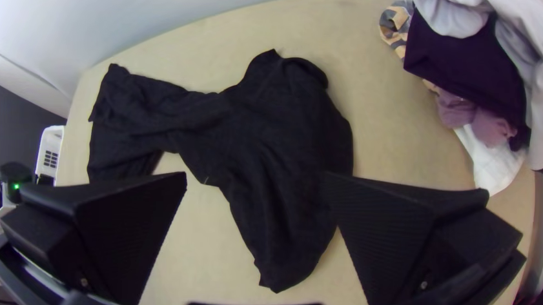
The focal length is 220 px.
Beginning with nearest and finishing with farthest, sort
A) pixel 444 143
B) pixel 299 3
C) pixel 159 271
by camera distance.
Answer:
pixel 444 143 → pixel 159 271 → pixel 299 3

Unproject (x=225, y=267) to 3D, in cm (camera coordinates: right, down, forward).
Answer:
(-6.0, 16.3, 27.6)

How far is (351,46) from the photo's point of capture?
0.29 meters

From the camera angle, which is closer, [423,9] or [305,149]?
[423,9]

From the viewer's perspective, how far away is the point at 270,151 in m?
0.27

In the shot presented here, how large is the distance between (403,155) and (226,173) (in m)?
0.22

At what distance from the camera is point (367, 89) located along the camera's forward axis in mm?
269

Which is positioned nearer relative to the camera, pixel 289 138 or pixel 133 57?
pixel 289 138

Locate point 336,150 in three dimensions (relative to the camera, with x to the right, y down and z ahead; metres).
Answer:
(0.077, -0.001, 0.254)

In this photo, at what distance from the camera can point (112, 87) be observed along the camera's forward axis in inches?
17.14

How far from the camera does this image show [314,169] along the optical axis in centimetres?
24.6

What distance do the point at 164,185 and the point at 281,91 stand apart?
0.22 meters

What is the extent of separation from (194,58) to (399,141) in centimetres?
37.5

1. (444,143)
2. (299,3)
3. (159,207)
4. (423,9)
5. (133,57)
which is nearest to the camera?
(159,207)

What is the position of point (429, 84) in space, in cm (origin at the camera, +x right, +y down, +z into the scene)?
(21.0, -8.0, 22.9)

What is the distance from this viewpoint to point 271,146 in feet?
0.87

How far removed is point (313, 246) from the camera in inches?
9.27

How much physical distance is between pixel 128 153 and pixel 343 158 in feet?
1.22

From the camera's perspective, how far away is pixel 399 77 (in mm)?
257

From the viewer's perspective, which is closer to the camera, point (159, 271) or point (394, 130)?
point (394, 130)

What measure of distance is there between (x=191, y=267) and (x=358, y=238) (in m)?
0.30

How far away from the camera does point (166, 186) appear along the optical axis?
8.2 cm

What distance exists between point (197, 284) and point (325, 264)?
190 millimetres
